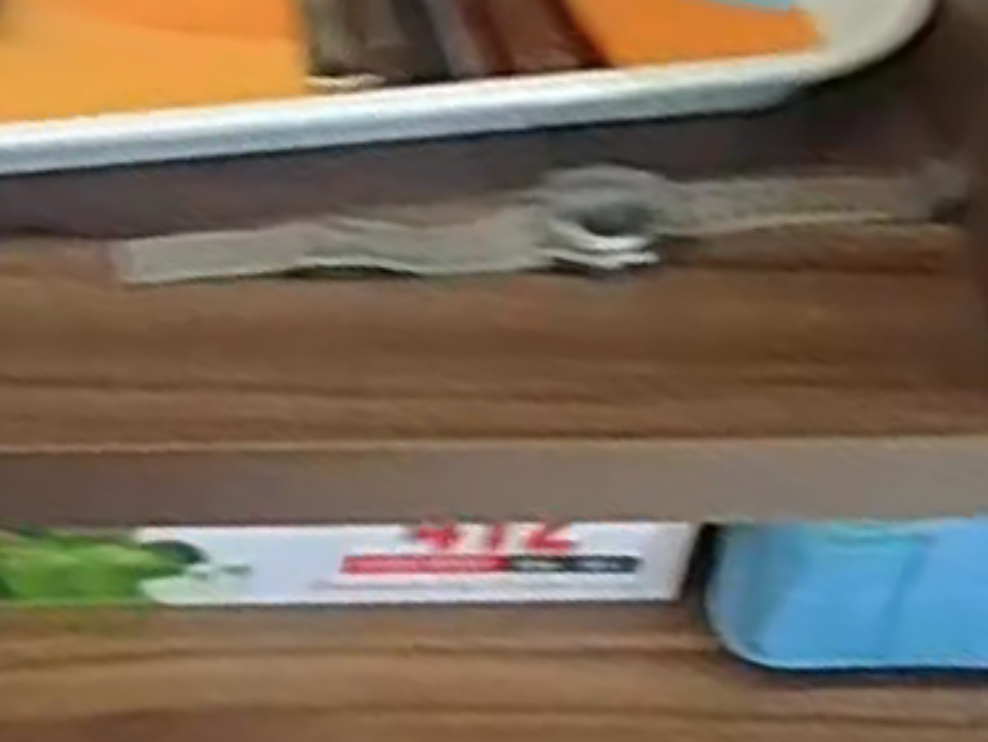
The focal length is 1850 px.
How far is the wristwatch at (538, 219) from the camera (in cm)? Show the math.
Edge pixels: (117, 245), (954, 214)
Physical size ≈ 21.2 cm
Apparent size = √((954 - 117)² + (245 - 214)²) = 838 px
Depth = focal length · physical size / apparent size = 1850 · 21.2 / 838 = 46.8 cm
